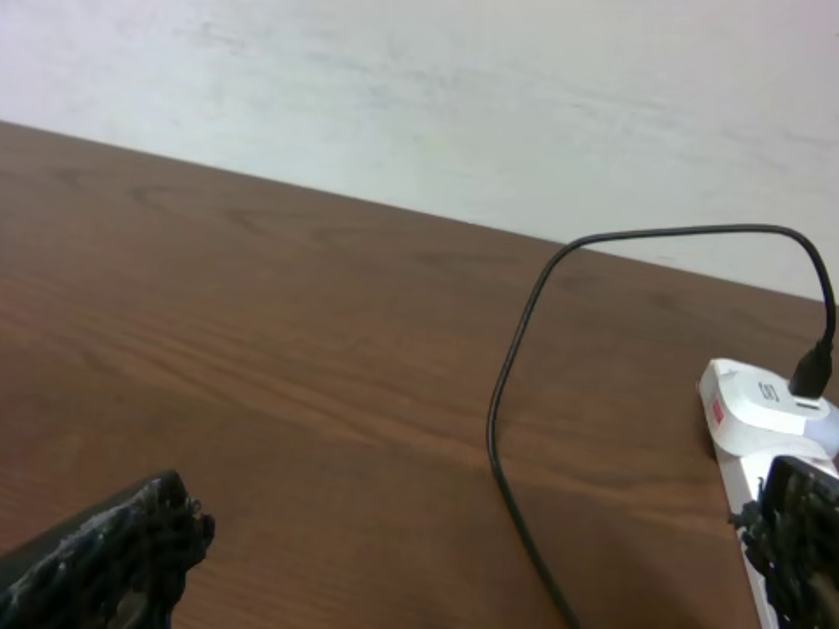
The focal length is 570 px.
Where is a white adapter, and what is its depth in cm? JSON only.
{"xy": [769, 425], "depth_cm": 31.9}
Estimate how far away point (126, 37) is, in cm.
59.4
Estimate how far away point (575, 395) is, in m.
0.382
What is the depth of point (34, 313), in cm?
38.3
